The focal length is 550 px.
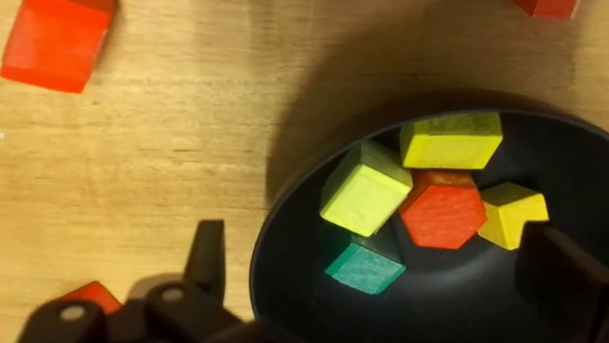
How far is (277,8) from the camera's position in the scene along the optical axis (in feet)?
0.768

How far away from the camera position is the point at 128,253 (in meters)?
0.306

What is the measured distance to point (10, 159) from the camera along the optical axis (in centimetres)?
27.5

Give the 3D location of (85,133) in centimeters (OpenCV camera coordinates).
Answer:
(-10.8, -1.9, 26.6)

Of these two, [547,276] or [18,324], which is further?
[18,324]

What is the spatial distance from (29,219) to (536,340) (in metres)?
0.273

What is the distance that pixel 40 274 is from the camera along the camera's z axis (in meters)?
0.316

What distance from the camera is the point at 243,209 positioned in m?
0.289

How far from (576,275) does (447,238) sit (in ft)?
0.395

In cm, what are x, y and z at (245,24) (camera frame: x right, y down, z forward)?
(-2.6, -6.3, 23.8)

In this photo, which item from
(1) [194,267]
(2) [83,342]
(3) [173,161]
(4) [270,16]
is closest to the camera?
(2) [83,342]

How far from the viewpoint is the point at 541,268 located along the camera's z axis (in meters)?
0.150

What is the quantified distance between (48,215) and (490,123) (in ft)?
0.753

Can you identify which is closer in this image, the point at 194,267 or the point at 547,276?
the point at 194,267

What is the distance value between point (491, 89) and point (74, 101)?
194 mm

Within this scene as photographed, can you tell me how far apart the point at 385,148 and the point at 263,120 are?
59 millimetres

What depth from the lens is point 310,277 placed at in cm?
27.5

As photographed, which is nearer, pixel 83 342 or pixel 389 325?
pixel 83 342

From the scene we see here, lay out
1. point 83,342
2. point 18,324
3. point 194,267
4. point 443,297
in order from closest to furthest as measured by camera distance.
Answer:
point 83,342, point 194,267, point 443,297, point 18,324

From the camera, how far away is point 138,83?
25.2 centimetres

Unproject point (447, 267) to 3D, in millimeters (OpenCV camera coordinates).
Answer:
(77, 52, 296)

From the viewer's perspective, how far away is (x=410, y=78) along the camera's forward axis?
25.0cm

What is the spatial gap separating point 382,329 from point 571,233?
0.342ft
